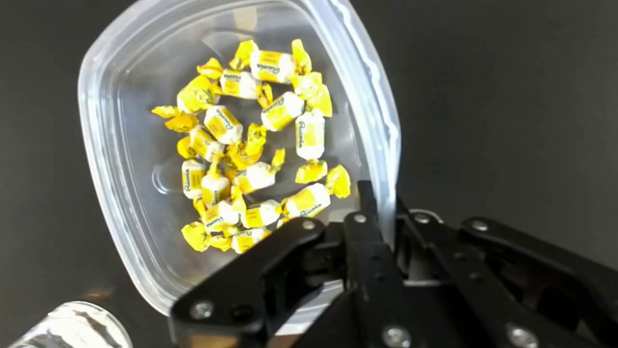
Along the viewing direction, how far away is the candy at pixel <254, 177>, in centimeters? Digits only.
23.5

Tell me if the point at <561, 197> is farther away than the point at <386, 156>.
Yes

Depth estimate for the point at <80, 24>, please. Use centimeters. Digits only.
27.0

